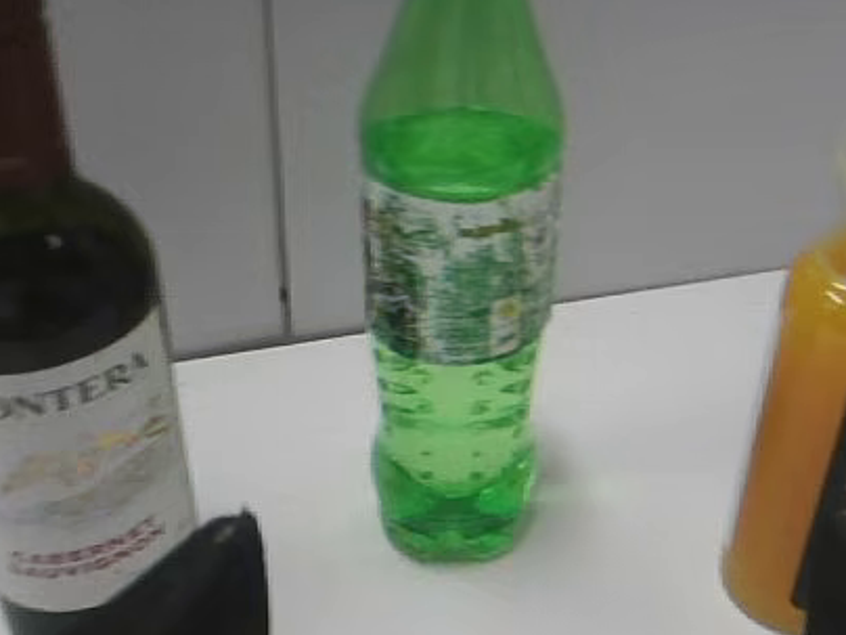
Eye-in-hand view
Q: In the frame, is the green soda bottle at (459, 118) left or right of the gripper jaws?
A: Left
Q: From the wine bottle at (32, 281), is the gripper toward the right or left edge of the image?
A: Right
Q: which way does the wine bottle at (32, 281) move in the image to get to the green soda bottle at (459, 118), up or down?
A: Up
